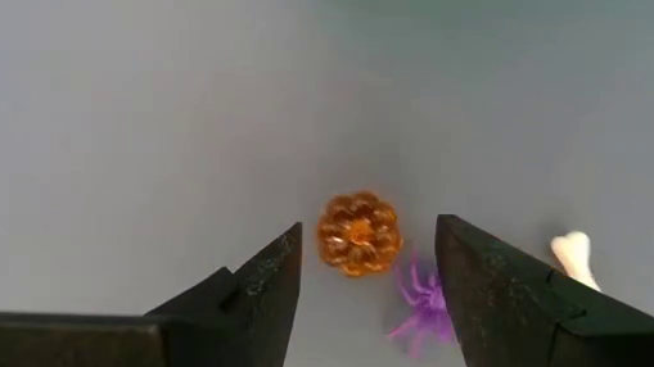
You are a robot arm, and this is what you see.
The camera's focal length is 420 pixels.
A mislabeled point sits on the white bone although it was supposed to mark the purple spider. Is the mistake an offset to the right or left?
Answer: Right.
If a spotlight crossed the photo starting at the right edge, would it light the purple spider before or after lighting the centre?
Answer: Before.
If a sideways scanning beam hits the orange pumpkin trinket after the white bone, is it travelling toward the left or right?
Answer: Left.
If y coordinates were measured upward from the bottom edge of the photo, which of the orange pumpkin trinket or the purple spider would have the smaller y?
Answer: The purple spider.
Would the purple spider have a smaller row number than the orange pumpkin trinket in an image array where row 0 is the top?
Answer: No.
